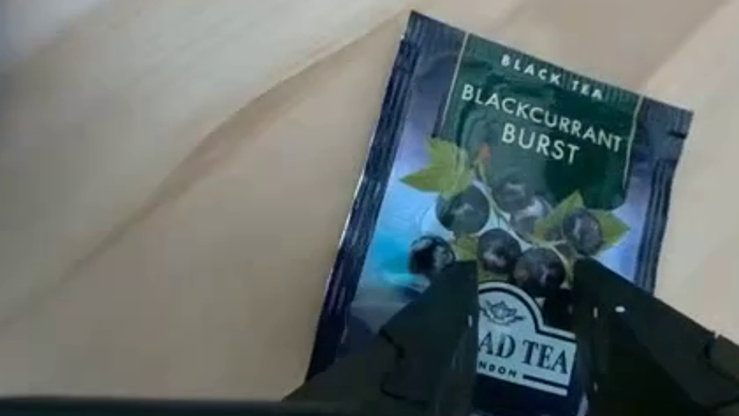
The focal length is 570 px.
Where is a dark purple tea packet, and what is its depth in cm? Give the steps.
Pixel: (523, 163)
Edges: (357, 192), (654, 280)
Span in pixels = √((654 − 357)² + (280 − 192)²) = 310 px
Actual span ≈ 6.3 cm
Depth = focal length × actual span ÷ span in pixels = 570 × 6.3 ÷ 310 = 11.6 cm
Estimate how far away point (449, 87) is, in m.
0.112
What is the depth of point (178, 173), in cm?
10.2
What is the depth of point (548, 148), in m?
0.114
